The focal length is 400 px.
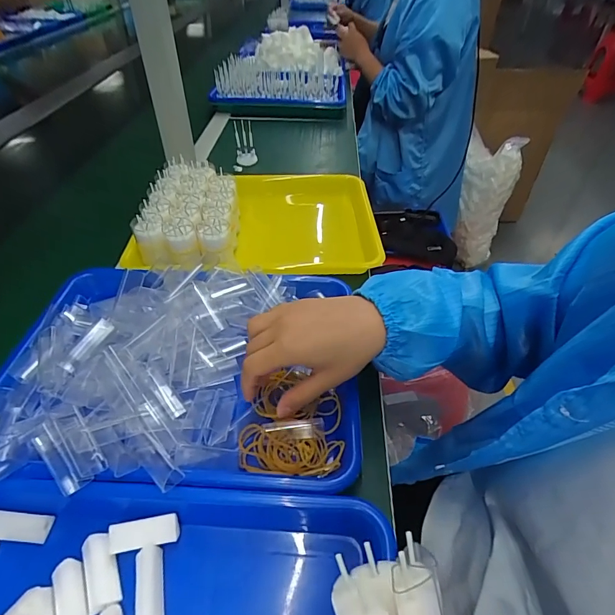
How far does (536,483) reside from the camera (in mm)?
281

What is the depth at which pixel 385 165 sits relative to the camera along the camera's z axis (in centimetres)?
122.1

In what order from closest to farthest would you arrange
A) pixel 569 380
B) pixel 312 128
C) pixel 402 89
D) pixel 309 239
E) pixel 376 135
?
pixel 569 380 < pixel 309 239 < pixel 312 128 < pixel 402 89 < pixel 376 135

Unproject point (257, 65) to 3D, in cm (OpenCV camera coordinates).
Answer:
(-13.2, -63.7, 104.4)

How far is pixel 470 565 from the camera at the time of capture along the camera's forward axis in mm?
349

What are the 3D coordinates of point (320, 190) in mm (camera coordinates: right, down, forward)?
(21, -194, 660)

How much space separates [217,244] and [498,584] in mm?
428

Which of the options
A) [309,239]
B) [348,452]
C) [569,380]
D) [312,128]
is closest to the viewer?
[569,380]

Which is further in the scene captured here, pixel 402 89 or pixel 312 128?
pixel 402 89

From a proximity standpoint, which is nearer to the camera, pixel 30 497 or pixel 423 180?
pixel 30 497

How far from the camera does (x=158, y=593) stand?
0.870 feet

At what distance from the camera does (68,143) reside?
3.404ft

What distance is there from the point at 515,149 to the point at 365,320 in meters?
1.356

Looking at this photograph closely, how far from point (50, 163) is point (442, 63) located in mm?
1087

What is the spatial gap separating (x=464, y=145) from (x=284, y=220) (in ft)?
2.910

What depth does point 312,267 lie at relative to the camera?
0.498 metres

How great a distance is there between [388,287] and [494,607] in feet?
0.842

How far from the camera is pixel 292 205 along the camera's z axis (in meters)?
0.677

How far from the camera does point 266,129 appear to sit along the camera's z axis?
909 mm

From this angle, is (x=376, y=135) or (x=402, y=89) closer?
(x=402, y=89)

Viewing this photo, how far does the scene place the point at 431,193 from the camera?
128.1cm

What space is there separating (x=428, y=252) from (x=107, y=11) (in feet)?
7.618

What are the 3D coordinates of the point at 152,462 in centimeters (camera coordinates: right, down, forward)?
(-12.3, 12.3, 31.5)
